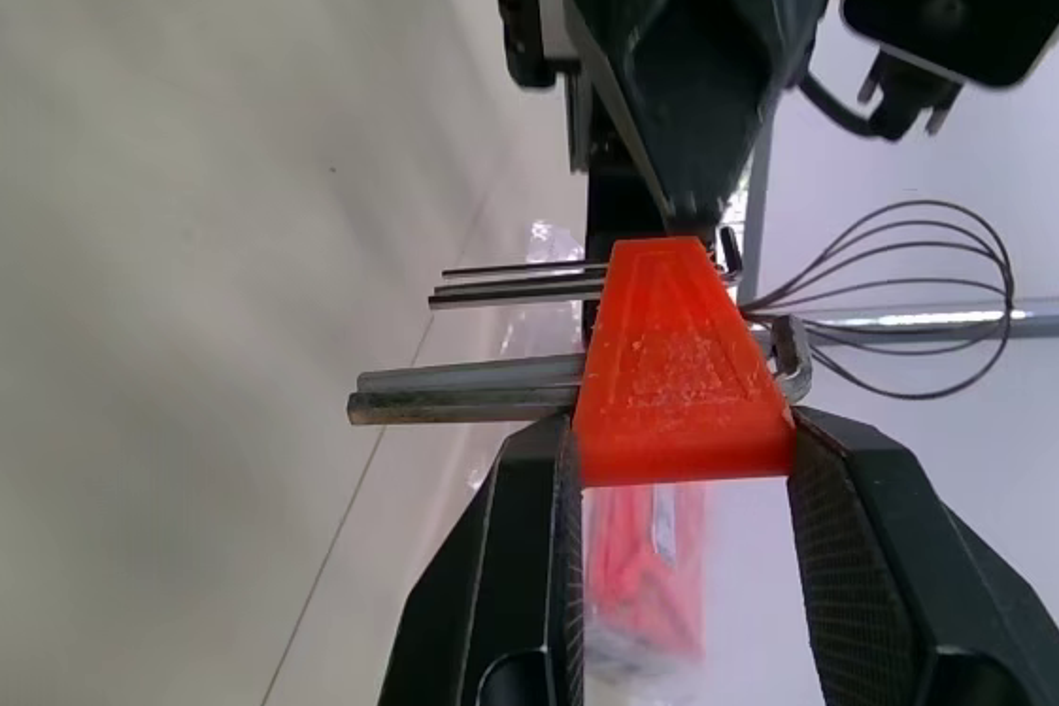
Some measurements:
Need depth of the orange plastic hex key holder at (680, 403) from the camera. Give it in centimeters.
approximately 9.6 cm

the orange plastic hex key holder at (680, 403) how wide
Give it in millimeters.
approximately 24 mm

